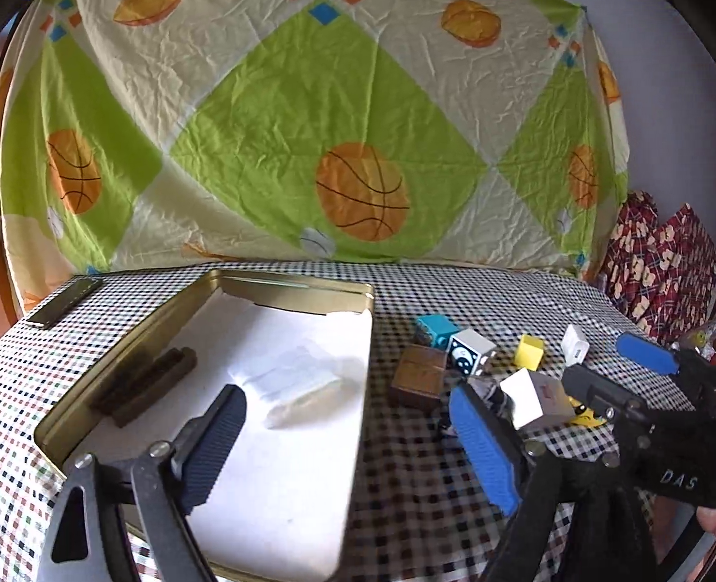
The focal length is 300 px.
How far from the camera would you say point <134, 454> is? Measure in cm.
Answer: 13.4
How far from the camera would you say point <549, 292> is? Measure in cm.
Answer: 50.4
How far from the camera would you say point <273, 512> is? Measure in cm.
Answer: 12.8
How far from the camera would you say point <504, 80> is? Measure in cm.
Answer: 40.8
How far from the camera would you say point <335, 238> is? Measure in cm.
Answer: 48.7
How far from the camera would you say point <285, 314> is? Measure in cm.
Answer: 33.5
